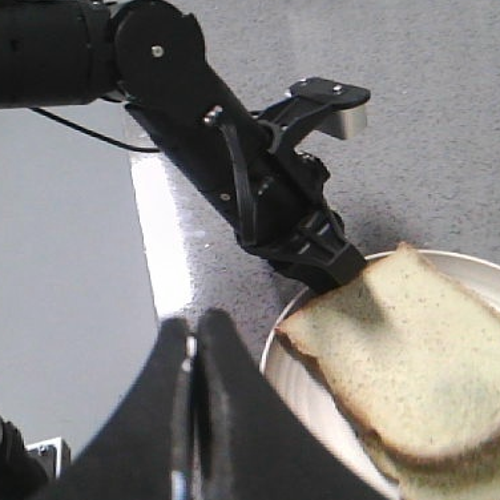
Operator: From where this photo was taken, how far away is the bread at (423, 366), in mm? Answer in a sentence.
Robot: Relative to the camera, the bread at (423, 366) sits at a depth of 371 millimeters.
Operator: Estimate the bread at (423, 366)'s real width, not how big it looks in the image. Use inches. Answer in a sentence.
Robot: Width-wise, the bread at (423, 366) comes in at 4.1 inches.
